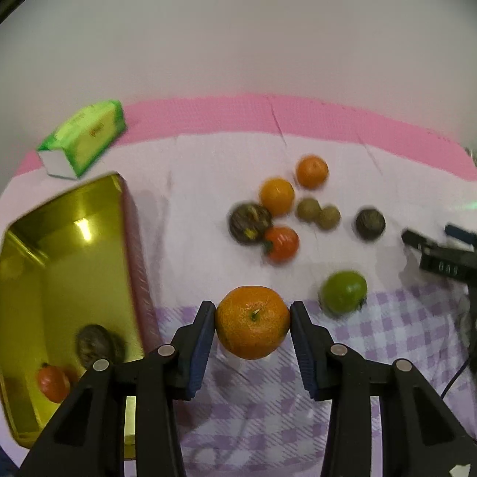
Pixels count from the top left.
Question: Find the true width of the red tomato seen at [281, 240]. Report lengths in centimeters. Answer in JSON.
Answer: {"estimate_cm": 2.8}

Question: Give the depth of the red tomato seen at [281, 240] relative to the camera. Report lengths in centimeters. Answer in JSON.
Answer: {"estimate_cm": 18.2}

